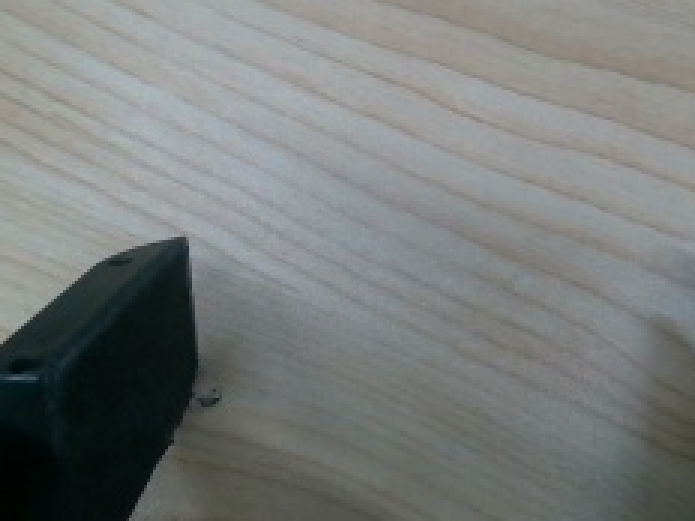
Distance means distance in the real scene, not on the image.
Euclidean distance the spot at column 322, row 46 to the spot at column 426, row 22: 2.3 cm
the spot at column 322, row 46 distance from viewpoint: 13.4 cm
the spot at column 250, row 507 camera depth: 9.7 cm
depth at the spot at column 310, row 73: 13.1 cm
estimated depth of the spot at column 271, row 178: 12.1 cm
